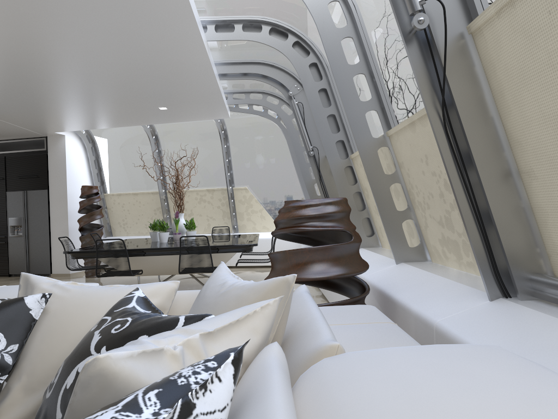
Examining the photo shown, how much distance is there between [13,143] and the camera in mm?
10780

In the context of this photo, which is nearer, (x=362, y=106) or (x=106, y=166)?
(x=362, y=106)

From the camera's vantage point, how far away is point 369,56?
144 inches

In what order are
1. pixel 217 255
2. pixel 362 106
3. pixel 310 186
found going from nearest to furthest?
pixel 362 106
pixel 217 255
pixel 310 186

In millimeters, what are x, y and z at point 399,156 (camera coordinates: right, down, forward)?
(892, -394, 3587)

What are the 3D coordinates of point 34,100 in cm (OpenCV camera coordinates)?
(-353, -157, 696)

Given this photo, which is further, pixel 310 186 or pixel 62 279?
pixel 62 279

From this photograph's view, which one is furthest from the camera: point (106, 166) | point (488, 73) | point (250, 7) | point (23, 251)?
point (106, 166)

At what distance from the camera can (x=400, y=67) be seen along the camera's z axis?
10.4 feet

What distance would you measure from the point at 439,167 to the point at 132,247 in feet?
14.9

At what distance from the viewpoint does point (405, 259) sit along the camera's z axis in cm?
372

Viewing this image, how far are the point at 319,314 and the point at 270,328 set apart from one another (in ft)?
1.01

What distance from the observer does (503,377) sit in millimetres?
849

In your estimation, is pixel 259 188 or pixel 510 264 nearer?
pixel 510 264

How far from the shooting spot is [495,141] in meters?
2.10

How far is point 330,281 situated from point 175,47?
10.1 ft

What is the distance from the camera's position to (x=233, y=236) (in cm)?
845

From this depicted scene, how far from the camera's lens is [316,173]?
6.79 m

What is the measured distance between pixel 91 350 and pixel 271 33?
465 centimetres

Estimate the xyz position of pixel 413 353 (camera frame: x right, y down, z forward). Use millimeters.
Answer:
(284, 304, 1018)

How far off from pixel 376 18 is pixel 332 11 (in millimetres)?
955

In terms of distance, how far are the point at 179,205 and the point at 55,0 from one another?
423 cm

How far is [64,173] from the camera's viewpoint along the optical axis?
32.6ft
